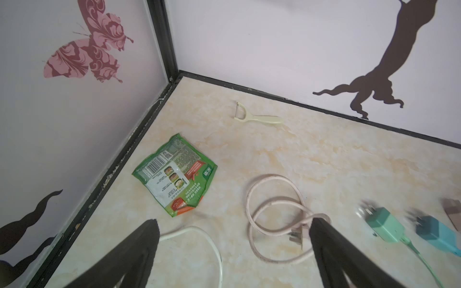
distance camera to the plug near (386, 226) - 0.307 m
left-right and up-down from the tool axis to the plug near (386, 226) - right: 0.295 m / down: 0.193 m
